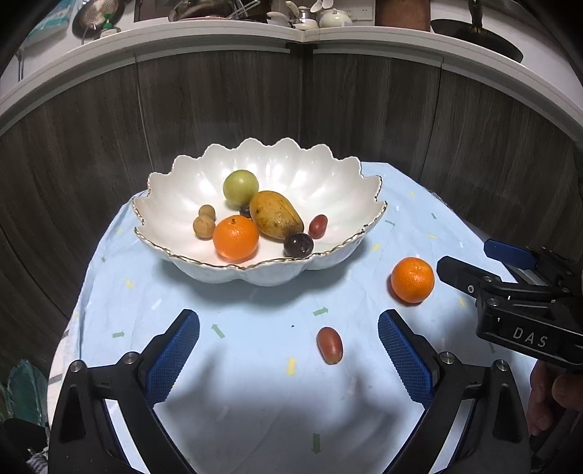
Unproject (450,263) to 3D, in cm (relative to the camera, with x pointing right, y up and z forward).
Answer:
(10.9, -1.1, 12.3)

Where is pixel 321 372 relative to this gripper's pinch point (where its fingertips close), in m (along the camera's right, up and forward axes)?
(0.025, -0.058, 0.017)

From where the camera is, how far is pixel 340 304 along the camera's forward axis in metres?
0.195

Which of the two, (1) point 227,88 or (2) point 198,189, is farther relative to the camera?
(1) point 227,88

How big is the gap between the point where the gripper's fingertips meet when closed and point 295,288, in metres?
0.077

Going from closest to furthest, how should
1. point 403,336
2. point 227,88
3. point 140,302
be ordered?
point 403,336
point 140,302
point 227,88

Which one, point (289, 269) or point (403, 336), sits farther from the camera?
point (289, 269)

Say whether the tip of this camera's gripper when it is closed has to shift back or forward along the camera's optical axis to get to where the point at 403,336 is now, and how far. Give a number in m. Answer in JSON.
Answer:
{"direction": "back", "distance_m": 0.049}

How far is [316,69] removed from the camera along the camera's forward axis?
0.461 meters

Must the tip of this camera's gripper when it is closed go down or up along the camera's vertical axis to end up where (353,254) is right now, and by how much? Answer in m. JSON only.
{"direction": "up", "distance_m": 0.027}

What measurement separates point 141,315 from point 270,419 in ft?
0.482

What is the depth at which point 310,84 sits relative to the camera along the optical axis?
19.82 inches

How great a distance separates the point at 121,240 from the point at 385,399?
344mm

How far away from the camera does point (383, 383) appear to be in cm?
13.7

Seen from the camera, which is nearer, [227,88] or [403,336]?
[403,336]

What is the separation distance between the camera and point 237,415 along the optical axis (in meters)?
0.121

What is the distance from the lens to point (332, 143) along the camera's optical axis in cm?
56.6

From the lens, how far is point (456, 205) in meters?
0.390

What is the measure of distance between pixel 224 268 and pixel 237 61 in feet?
1.624

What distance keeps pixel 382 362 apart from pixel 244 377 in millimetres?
108

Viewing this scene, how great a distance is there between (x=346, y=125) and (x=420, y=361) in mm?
573

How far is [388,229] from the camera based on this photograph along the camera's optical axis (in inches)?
10.85

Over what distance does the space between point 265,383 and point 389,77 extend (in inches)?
22.36

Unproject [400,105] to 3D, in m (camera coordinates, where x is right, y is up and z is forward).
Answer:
(0.243, 0.311, 0.373)

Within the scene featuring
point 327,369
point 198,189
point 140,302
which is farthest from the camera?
point 198,189

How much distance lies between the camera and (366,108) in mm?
437

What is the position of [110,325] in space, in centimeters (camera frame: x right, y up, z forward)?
(-17.4, -7.5, 15.6)
